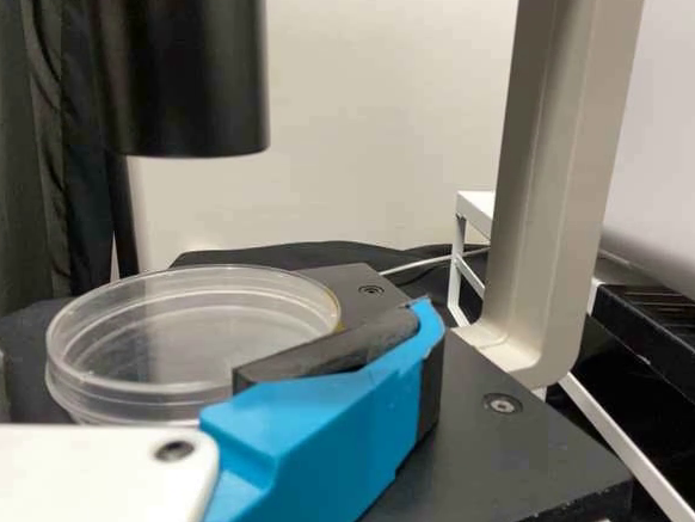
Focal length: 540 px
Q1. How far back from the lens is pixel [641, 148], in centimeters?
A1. Pixel [641, 148] sits about 33.7 cm away.

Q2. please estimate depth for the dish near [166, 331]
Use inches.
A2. The camera is 7.1 in from the dish near [166, 331].

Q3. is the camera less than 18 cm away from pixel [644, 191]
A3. Nope

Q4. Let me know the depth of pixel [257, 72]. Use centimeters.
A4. That's 13.6 cm.

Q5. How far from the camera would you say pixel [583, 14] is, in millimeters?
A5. Depth: 180 mm.

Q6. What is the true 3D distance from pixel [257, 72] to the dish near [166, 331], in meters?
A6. About 0.091 m, straight-line.

